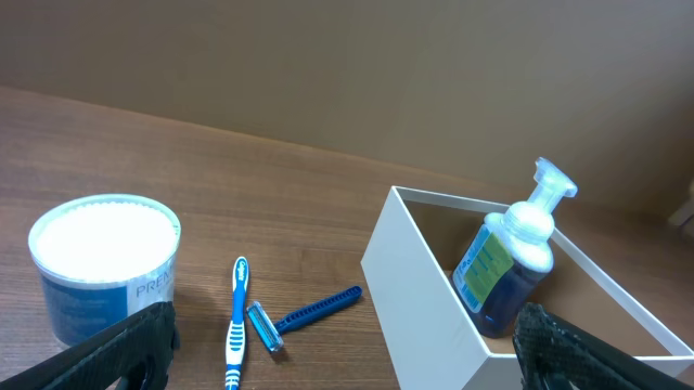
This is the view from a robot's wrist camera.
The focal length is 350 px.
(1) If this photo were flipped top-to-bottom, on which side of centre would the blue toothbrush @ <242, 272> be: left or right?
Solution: Left.
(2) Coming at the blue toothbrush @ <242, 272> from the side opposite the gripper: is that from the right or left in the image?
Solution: Left.
